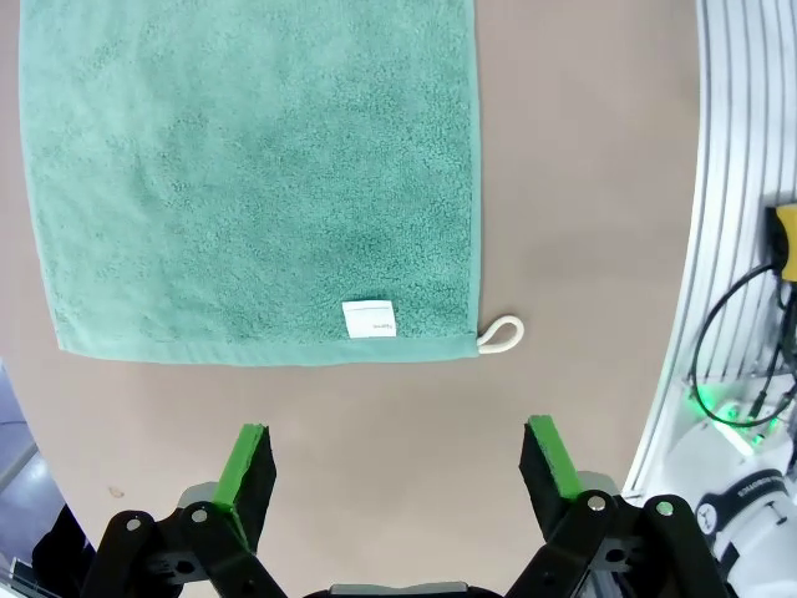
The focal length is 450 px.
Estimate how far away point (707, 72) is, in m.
0.334
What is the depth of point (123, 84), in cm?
23.6
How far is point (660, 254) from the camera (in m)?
0.269
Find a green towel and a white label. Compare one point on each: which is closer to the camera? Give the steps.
Green towel: pixel (247, 167), depth ≈ 25.7 cm
White label: pixel (369, 318), depth ≈ 29.2 cm
Depths: 25.7 < 29.2
Closer to the camera: green towel
